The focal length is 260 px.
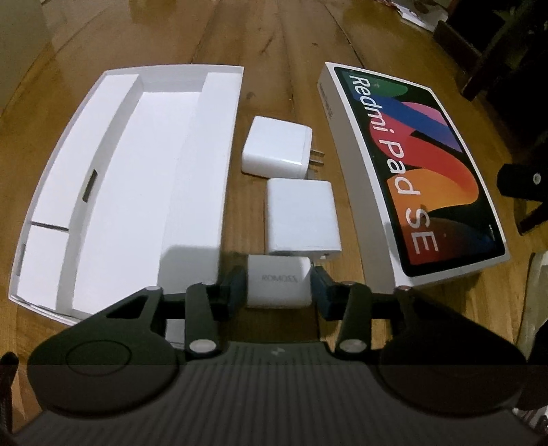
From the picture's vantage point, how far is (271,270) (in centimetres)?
15.1

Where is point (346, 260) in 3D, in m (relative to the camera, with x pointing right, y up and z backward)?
(0.056, -0.037, -0.202)

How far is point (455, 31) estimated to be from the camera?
0.514 metres

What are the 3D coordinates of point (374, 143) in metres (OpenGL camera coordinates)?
(0.086, 0.063, -0.210)

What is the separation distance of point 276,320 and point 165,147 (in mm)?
177

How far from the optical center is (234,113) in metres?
0.205

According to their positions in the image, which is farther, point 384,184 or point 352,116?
point 352,116

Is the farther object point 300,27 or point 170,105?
point 300,27

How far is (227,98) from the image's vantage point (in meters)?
0.214

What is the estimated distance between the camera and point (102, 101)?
0.652ft

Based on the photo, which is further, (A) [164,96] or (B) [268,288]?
(A) [164,96]

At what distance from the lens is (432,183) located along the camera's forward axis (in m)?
0.202

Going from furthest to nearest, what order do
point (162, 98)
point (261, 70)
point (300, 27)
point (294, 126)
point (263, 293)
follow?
point (300, 27) > point (261, 70) > point (162, 98) > point (294, 126) > point (263, 293)

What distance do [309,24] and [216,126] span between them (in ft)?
1.283

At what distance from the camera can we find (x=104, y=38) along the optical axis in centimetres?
30.6

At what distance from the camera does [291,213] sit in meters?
0.181

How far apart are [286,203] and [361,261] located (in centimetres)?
8.0

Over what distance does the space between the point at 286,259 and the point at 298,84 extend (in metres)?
0.237

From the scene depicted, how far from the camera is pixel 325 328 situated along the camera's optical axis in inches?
6.86

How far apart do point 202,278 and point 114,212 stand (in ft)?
0.350

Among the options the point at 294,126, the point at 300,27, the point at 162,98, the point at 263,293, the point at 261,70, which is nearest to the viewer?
the point at 263,293

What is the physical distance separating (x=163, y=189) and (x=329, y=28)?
0.465 metres

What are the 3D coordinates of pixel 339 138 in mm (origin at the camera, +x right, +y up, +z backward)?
(62, 75, -242)
